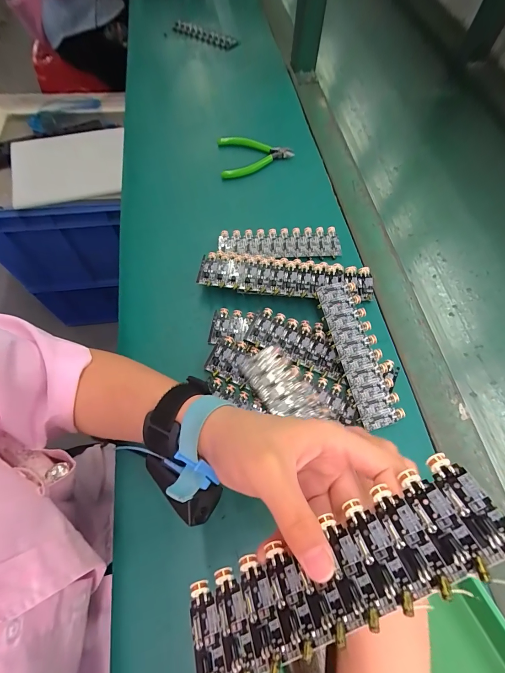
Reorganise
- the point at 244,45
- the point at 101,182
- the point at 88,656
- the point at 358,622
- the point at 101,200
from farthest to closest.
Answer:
1. the point at 101,182
2. the point at 101,200
3. the point at 244,45
4. the point at 88,656
5. the point at 358,622

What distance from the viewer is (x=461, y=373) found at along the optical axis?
34.7cm

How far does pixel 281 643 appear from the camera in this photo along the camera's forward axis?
142mm

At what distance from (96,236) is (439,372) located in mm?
832

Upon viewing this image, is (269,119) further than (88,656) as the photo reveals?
Yes

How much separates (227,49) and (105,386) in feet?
2.221

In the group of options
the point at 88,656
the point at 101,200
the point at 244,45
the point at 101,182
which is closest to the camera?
the point at 88,656

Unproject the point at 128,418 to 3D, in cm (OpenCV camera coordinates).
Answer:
(-9.8, 6.5, 25.1)

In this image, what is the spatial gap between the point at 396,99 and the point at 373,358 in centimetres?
150.1

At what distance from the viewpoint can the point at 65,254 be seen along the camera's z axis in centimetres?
88.4

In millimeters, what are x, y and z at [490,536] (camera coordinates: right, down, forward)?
(96, 81, 129)

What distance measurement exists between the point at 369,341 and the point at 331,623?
0.807ft

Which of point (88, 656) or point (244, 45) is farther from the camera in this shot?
point (244, 45)

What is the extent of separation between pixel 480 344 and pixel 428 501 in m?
0.297

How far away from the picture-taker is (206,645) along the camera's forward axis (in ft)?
0.507

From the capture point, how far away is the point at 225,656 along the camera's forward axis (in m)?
0.149

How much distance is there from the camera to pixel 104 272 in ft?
3.208

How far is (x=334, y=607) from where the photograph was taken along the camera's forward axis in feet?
0.461

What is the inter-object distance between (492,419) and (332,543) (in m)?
0.272

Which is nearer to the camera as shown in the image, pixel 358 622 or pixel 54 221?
pixel 358 622

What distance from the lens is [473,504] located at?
0.452 ft

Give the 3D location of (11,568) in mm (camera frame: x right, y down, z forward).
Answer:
(-133, 128, 175)

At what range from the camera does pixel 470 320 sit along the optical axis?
383mm
